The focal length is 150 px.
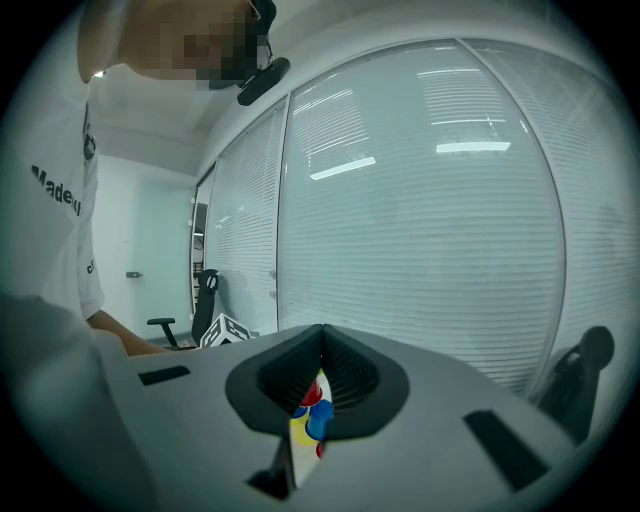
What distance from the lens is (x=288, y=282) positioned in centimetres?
64.9

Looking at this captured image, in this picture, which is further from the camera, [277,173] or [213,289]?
[213,289]

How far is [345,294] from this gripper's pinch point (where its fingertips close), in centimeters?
42.6

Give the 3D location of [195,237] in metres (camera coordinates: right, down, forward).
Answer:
(-1.755, -0.234, 1.757)

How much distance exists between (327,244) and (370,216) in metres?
0.18

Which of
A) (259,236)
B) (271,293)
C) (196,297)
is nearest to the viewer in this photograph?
(271,293)

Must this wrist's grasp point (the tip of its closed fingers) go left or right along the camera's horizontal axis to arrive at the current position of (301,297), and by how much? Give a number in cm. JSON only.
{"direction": "left", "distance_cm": 7.3}

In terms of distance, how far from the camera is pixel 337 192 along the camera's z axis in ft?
1.77

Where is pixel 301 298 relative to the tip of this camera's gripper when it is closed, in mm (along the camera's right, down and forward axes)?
(-73, 131, 503)

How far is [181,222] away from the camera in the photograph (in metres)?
1.64

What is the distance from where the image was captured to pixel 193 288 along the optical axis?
1713mm

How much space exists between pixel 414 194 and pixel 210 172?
213.1 centimetres

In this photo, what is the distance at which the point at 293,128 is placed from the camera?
69.0 cm

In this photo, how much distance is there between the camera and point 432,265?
0.37 metres

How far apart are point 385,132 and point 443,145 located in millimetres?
208

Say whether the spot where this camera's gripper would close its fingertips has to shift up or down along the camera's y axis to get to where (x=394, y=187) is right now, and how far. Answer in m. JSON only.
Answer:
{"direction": "up", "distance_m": 0.266}

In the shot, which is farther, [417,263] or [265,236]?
[265,236]

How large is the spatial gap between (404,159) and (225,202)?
1.23 meters

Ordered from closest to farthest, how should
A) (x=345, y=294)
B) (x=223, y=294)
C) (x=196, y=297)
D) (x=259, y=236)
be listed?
(x=345, y=294), (x=259, y=236), (x=223, y=294), (x=196, y=297)

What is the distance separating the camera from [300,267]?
24.29 inches

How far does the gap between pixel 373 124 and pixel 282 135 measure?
0.54 meters

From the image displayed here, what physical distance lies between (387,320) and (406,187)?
1.386 feet

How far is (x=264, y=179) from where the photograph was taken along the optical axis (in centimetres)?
78.6

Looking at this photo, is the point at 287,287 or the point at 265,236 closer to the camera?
the point at 287,287

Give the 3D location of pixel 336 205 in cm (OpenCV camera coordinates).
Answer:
(5.8, -17.9, 54.0)

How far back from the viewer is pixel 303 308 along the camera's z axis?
60.3 cm

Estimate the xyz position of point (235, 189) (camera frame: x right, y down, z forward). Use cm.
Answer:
(-62.6, -47.6, 97.6)
